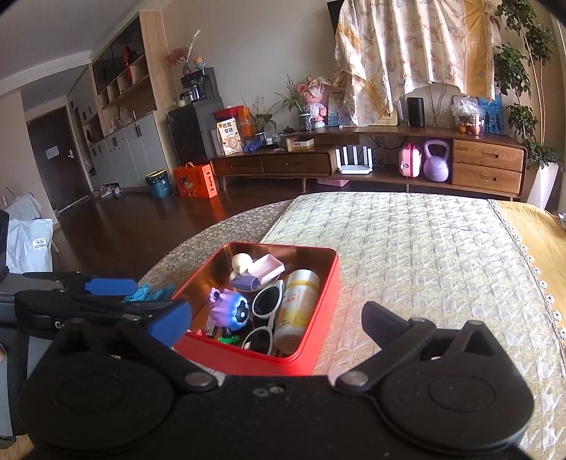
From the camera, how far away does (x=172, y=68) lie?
7.545 ft

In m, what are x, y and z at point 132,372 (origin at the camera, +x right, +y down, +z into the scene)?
(-0.036, 0.033, 0.052)

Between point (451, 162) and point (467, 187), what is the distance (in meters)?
0.186

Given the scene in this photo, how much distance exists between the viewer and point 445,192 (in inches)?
57.57

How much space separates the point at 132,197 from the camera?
10.374 feet

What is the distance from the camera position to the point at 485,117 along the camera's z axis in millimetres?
1212

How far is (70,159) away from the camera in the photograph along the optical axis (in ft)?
12.299

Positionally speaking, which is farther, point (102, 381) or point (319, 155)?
point (319, 155)

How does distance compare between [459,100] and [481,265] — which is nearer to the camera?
[481,265]

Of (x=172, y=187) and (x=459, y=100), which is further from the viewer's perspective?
(x=172, y=187)

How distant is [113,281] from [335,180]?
194.6 centimetres

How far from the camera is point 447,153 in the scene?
1.316m

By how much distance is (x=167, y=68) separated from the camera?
2308mm

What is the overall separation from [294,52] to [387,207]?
71.94 inches

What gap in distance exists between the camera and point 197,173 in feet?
7.436

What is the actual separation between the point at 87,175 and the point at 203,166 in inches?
146.04

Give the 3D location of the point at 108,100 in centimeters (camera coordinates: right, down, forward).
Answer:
(-255.6, -212.9, 294.5)
